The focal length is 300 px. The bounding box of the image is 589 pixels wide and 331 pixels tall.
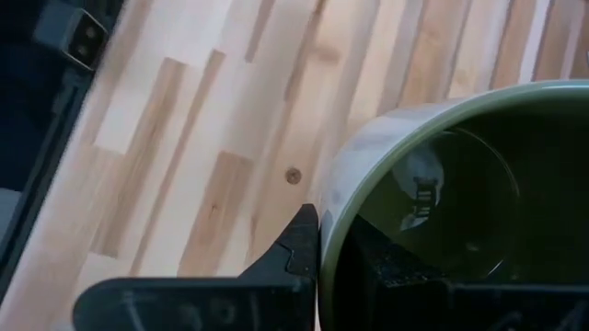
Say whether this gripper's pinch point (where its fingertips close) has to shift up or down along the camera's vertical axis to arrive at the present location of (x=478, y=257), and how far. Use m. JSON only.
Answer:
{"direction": "down", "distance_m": 0.023}

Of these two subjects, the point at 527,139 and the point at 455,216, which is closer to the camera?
the point at 527,139

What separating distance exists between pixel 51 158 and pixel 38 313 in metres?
0.153

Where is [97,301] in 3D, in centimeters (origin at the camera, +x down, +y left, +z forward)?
(1.6, 2.4, 3.5)

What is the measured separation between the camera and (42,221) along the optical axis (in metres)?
0.293

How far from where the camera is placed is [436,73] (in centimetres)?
18.2

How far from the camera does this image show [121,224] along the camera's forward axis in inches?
12.00

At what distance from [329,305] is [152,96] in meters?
0.319

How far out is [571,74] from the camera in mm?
196

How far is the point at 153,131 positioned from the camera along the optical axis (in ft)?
1.046

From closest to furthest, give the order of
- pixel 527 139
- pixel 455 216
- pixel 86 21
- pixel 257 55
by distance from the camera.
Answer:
pixel 527 139, pixel 455 216, pixel 86 21, pixel 257 55

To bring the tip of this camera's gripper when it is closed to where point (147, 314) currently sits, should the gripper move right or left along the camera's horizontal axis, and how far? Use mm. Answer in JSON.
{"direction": "left", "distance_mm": 29}

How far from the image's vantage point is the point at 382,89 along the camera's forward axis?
176 millimetres

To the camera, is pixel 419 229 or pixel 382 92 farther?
pixel 382 92

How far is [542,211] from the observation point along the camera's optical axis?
12.4 cm

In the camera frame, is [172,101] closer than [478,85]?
No

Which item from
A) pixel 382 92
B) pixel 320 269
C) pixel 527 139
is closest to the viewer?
pixel 320 269

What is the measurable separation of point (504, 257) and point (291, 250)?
0.116 meters

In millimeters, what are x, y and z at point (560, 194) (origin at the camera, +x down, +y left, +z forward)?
(10, -105, 118)

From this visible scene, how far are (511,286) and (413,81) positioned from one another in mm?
165

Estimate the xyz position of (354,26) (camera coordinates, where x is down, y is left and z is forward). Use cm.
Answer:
(-8.4, -3.3, 17.5)

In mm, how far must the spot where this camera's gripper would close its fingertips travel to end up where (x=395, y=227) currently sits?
48

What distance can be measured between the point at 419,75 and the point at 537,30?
9.4cm

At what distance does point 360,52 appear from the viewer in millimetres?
175

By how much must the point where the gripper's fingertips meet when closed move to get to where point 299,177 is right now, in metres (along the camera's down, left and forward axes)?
(-0.013, 0.010, 0.056)

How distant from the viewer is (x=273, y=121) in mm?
343

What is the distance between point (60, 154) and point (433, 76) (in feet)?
1.130
